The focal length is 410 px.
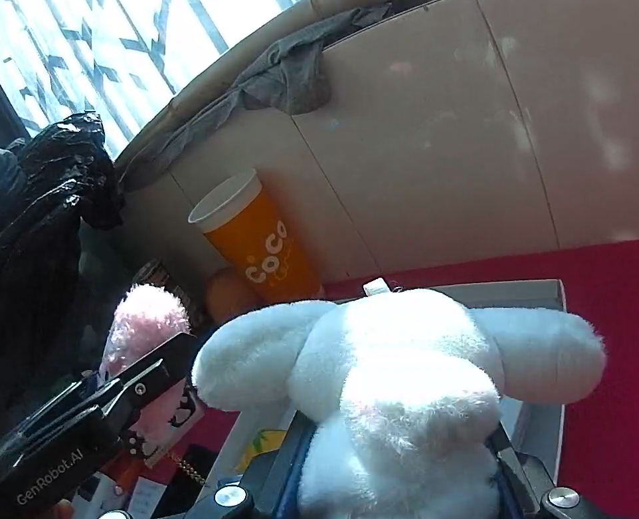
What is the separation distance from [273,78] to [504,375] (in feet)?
1.108

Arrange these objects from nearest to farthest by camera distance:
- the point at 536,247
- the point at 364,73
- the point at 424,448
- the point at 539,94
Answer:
1. the point at 424,448
2. the point at 539,94
3. the point at 364,73
4. the point at 536,247

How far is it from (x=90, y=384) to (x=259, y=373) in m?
0.151

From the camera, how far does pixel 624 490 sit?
6.03 inches

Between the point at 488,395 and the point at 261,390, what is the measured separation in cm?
6.0

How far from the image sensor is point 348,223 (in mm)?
435

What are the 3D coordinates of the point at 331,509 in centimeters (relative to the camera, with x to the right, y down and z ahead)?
(0.1, 5.1, 7.4)

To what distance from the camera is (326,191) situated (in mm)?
421

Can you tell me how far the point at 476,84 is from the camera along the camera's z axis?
0.292 m

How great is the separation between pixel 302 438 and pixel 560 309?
0.244 m

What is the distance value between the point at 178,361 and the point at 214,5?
57.7 centimetres

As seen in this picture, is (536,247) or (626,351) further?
(536,247)

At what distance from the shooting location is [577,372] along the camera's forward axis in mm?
94

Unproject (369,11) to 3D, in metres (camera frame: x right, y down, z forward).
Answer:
(0.032, -0.217, 0.308)

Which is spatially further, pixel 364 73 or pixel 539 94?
pixel 364 73

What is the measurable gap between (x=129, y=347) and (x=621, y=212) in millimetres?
381

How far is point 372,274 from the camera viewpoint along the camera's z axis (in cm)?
46.7

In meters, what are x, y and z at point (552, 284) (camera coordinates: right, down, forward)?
(0.167, 0.014, 0.261)

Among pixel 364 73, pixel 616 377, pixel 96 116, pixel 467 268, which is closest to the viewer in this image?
pixel 616 377

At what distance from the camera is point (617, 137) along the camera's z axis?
0.258m

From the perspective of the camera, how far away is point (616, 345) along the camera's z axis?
0.230 metres

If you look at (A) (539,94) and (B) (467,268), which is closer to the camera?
(A) (539,94)

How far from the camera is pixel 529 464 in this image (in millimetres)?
76
